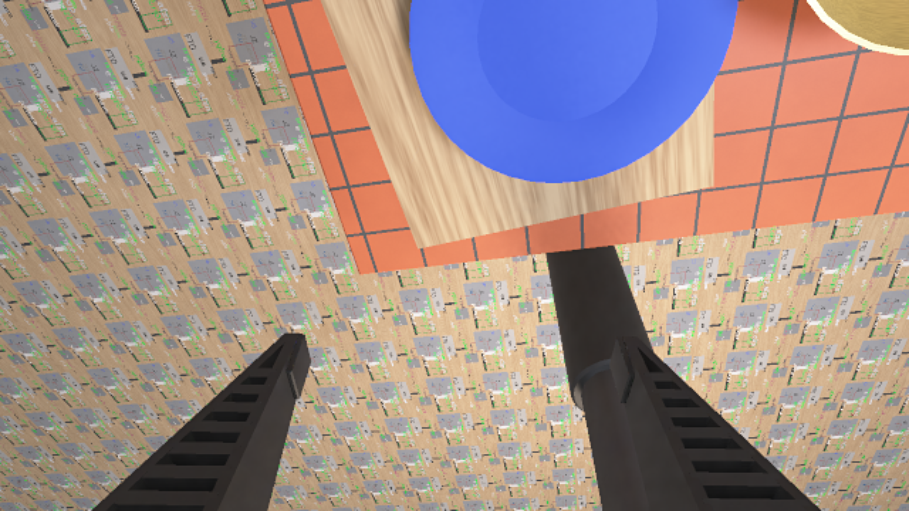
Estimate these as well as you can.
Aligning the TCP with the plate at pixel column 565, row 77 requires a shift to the right.
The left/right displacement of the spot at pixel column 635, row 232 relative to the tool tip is fourteen centimetres to the right.
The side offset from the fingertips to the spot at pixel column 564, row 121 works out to seven centimetres to the right.
